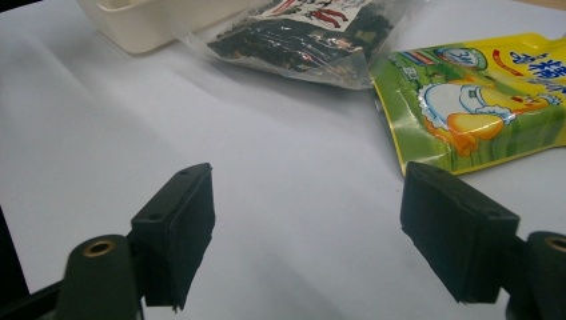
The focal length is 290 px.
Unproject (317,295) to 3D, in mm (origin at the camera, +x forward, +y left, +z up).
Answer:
(143, -17, -67)

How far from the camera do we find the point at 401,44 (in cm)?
29.0

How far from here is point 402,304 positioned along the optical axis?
137 millimetres

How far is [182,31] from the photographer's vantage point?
1.061ft

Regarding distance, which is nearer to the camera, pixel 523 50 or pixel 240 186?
pixel 240 186

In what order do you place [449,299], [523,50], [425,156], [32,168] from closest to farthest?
[449,299]
[425,156]
[32,168]
[523,50]

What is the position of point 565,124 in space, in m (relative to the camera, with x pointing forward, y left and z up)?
(0.173, -0.169, 0.021)

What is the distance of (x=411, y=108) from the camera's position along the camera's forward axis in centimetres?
19.2

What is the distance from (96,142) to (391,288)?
233mm

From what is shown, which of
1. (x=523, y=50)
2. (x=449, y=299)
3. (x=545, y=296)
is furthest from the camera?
(x=523, y=50)

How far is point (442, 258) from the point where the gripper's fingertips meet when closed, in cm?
5.3

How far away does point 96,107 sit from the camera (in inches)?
10.27

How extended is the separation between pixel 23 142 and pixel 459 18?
44.0cm

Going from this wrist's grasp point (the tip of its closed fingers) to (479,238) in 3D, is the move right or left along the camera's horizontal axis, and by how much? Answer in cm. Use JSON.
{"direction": "right", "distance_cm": 3.7}

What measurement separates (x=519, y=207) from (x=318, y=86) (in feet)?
0.54

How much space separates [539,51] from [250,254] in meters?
0.28

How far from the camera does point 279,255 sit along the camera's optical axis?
15.7 cm

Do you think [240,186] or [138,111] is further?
[138,111]

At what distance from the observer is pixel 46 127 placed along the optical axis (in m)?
0.25

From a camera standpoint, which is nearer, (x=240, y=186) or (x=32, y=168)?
(x=240, y=186)

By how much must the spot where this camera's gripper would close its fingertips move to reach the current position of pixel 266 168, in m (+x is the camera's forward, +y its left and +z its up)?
(0.086, 0.020, 0.001)

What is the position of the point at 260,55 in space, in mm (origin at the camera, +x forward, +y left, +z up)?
(249, 18, 90)

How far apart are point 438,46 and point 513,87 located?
0.10 meters

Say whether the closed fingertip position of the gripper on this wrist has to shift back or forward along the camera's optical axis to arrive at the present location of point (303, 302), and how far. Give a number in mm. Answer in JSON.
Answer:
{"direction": "forward", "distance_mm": 29}

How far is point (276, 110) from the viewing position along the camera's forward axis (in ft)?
0.78

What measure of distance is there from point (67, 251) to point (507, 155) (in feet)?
0.89

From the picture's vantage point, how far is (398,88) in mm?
206
